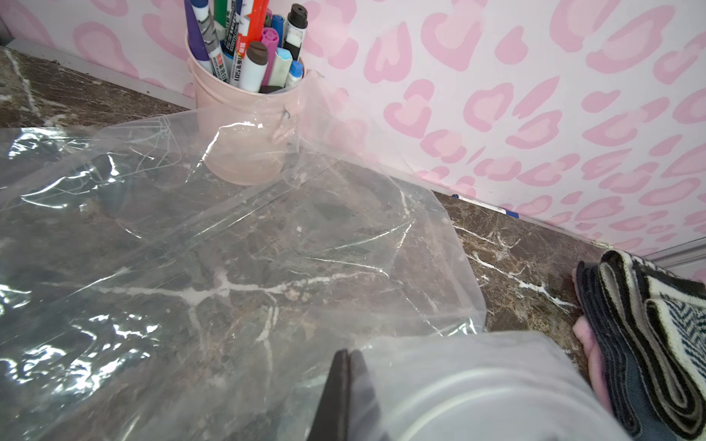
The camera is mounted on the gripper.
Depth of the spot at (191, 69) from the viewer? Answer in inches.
Around 7.9 inches.
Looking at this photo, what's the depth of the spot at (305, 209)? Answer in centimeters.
Its depth is about 30.3 centimeters.
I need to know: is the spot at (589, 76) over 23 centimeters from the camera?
yep
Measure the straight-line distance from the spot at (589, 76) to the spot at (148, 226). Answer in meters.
About 0.499 meters apart.
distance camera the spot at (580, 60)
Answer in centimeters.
About 29.0 centimeters.
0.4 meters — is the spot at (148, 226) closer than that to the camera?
yep
